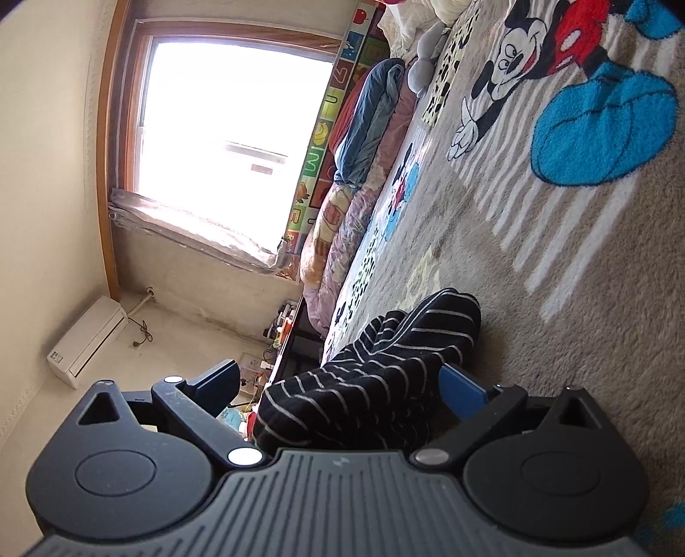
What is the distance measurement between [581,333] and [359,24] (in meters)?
1.71

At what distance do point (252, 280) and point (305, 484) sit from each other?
7.465ft

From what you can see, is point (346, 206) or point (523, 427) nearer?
point (523, 427)

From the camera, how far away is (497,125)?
237mm

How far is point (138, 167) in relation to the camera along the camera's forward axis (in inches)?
75.31

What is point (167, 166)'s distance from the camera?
1.90m

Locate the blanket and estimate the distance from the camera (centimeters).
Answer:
(557, 266), 12.7 centimeters

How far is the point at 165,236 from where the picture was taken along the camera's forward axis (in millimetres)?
1965

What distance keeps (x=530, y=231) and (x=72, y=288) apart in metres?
2.80

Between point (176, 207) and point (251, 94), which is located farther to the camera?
point (176, 207)

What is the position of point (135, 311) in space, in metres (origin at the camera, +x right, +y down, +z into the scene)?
(-1.778, 0.195, 2.390)

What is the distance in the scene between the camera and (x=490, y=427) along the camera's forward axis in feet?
0.21

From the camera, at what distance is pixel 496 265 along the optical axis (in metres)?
0.19

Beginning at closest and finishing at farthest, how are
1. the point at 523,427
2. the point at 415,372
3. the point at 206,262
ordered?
the point at 523,427, the point at 415,372, the point at 206,262

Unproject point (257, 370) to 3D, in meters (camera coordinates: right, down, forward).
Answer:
(-0.627, 0.623, 2.355)

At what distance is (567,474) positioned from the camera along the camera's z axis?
0.139 ft

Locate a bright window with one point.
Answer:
(223, 129)

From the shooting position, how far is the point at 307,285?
1.69m

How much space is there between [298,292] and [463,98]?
1.96 m
